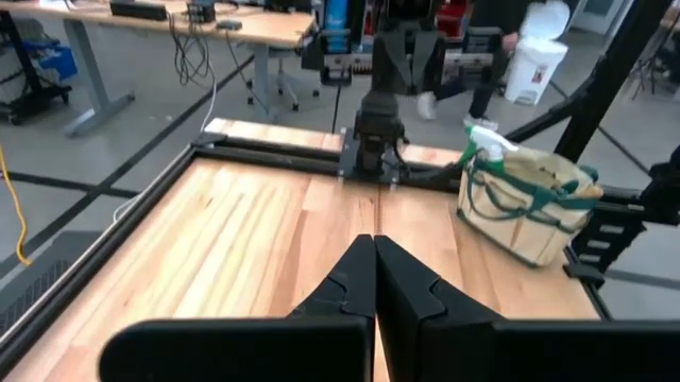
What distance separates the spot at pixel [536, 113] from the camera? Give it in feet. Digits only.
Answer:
11.0
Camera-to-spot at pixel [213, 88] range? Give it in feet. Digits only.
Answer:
10.0
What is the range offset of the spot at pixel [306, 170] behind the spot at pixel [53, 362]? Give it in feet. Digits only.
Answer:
1.1
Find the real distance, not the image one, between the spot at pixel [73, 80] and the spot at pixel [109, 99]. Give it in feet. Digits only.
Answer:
1.9
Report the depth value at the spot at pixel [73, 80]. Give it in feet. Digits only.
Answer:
9.4
